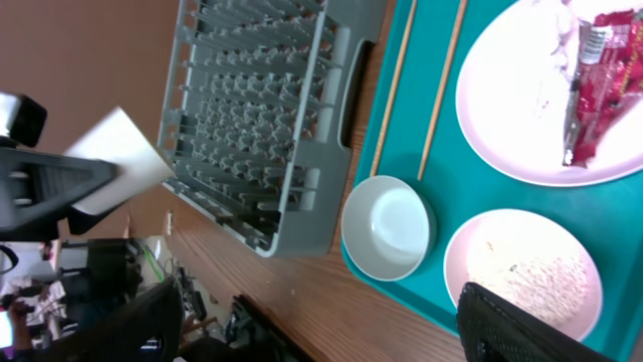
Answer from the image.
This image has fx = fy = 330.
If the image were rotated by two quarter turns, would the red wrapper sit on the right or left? Left
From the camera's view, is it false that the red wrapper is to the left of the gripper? Yes
